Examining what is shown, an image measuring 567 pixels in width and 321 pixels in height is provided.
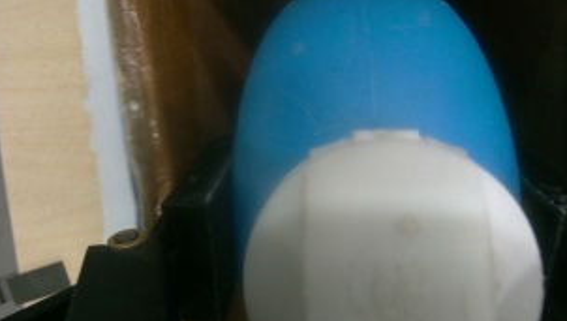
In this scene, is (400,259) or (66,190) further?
(66,190)

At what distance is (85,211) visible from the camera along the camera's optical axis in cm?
28.9

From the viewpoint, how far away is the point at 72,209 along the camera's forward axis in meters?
0.291

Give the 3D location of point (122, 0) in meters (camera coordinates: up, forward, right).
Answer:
(0.031, 0.080, -0.030)

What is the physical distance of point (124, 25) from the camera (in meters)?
0.082

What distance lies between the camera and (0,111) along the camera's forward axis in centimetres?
29.4

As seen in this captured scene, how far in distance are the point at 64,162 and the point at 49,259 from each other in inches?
2.74

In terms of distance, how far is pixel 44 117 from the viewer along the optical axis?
11.29 inches

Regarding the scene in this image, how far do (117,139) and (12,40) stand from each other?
0.335ft

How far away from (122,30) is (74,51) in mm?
224

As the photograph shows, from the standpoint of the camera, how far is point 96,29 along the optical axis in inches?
10.21

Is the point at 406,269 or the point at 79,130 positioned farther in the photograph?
the point at 79,130

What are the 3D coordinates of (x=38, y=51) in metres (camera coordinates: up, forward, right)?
(0.072, 0.282, -0.161)

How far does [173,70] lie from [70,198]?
230 millimetres

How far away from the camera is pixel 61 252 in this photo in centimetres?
29.6

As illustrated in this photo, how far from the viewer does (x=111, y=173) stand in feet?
0.905

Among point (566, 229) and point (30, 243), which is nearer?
point (566, 229)
